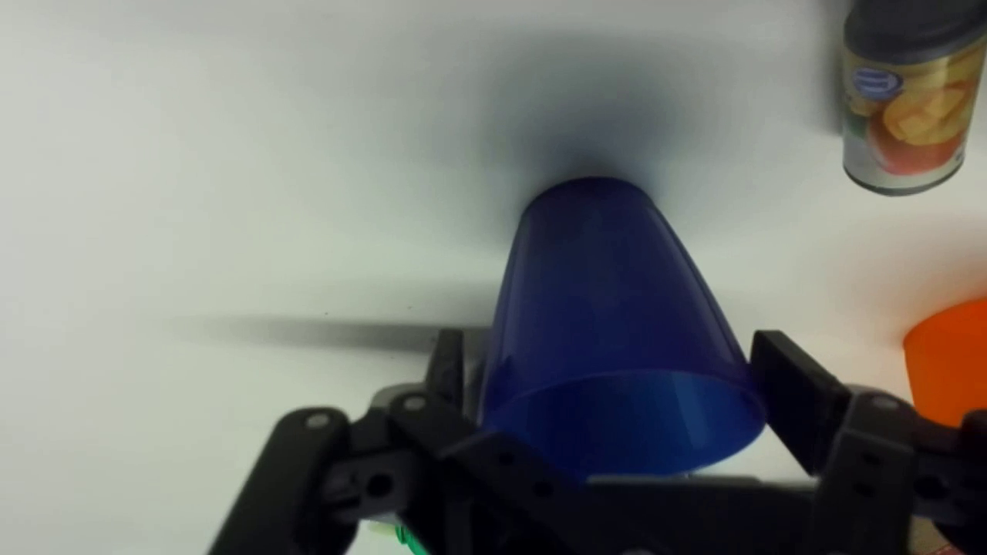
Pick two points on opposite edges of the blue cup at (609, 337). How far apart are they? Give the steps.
Real span ≈ 6.6 cm
Edge pixels: (481, 405), (707, 286)
Span in the image = √((707 − 481)² + (405 − 286)²) = 255 px
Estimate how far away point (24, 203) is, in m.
0.199
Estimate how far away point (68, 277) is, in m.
0.231
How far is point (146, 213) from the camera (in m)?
0.202
